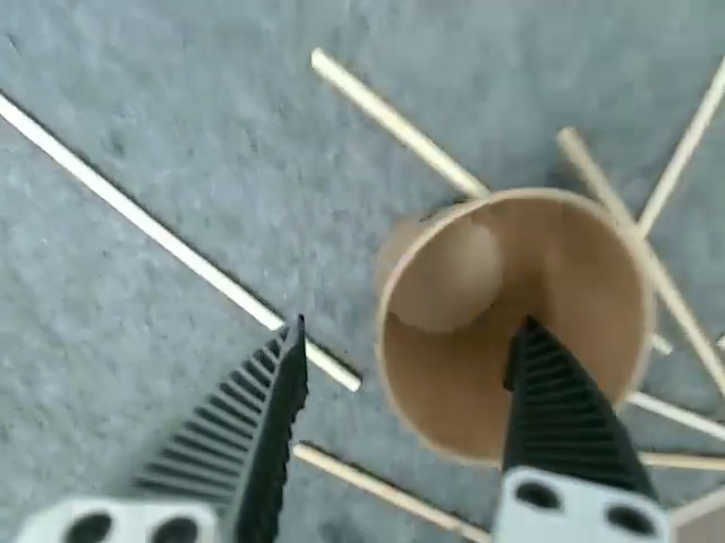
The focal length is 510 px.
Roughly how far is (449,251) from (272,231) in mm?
74

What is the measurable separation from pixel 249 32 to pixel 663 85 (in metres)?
0.176

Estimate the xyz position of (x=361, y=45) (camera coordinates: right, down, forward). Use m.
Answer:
(0.000, -0.089, 0.200)

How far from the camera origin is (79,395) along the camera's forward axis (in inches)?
8.31

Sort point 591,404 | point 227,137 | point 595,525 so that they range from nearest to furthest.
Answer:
1. point 595,525
2. point 591,404
3. point 227,137

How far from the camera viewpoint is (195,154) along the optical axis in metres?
0.199

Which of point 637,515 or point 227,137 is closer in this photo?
point 637,515

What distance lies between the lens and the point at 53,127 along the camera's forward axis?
0.656 ft

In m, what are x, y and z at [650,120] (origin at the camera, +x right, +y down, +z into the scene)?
(0.127, -0.068, 0.226)

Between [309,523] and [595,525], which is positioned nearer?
[595,525]

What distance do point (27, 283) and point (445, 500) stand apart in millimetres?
201

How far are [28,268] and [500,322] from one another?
0.189 metres

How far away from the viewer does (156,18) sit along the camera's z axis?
0.632 ft

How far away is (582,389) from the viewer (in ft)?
0.338

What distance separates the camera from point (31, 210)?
0.658ft

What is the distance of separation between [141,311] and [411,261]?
0.112 metres

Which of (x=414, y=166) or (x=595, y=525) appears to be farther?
(x=414, y=166)

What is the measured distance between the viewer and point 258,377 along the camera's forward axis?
11.1 cm

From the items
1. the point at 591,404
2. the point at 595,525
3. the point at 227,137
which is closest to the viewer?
the point at 595,525

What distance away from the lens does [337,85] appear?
20.0 cm

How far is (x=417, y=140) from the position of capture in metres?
0.205

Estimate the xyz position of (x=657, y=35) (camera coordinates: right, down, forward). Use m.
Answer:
(0.127, -0.102, 0.219)

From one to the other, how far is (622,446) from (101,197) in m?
0.193
